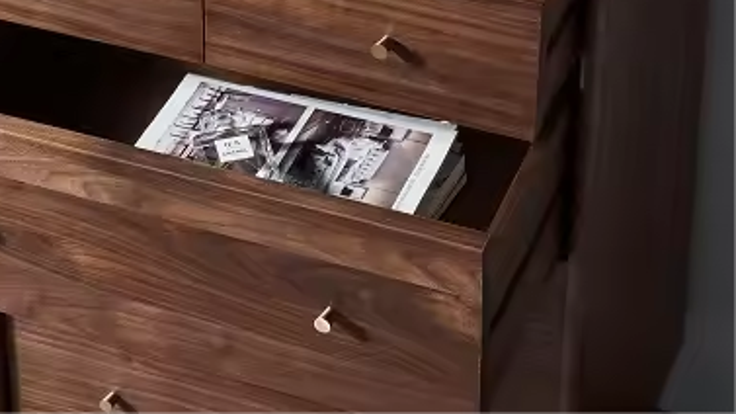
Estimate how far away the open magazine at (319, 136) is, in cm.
280.3
